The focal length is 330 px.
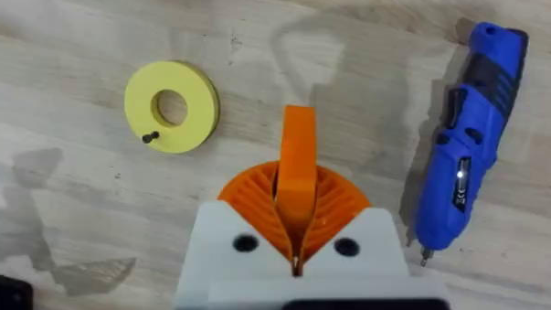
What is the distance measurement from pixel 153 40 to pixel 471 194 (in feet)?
1.066

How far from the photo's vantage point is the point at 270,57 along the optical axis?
0.313m

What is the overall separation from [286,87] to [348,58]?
6.4 cm

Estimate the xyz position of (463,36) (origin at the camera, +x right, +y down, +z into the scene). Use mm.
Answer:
(168, -106, 291)

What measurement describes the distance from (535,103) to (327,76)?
19.3 cm

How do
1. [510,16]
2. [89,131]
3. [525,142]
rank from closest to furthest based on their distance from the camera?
[510,16] → [525,142] → [89,131]

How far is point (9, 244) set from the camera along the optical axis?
407mm

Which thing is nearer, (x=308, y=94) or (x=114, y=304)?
(x=308, y=94)

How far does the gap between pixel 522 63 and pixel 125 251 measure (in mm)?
438

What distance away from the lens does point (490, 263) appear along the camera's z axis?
35.4 centimetres

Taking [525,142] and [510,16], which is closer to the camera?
[510,16]

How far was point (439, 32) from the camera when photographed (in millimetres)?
292

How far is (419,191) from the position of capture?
33.7 cm

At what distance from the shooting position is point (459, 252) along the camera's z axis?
0.353m

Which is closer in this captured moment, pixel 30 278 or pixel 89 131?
pixel 89 131

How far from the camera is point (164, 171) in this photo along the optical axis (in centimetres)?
35.9

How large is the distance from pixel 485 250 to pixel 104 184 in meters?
0.416

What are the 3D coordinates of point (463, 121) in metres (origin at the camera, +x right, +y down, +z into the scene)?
(0.160, -0.029, 0.279)

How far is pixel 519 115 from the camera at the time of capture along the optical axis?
0.306m

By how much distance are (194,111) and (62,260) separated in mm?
258

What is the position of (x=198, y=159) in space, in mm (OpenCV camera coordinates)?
(-80, 5, 351)

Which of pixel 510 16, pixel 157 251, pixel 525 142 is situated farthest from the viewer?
pixel 157 251

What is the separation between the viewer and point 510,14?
28.2 centimetres
